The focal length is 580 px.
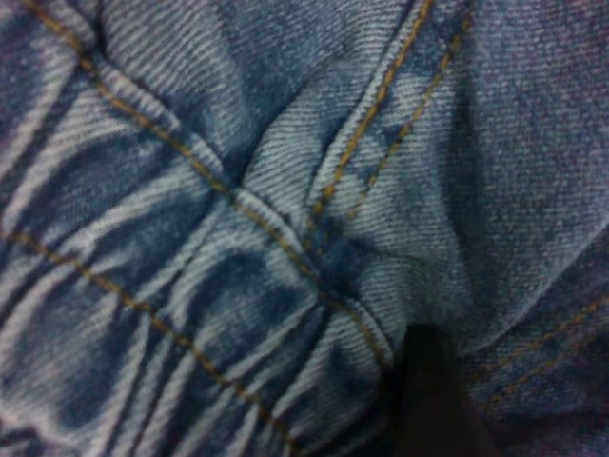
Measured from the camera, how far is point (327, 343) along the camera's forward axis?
9.6cm

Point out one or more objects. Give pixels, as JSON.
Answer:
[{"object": "waistband", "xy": [144, 285]}]

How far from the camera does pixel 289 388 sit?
9.5 centimetres
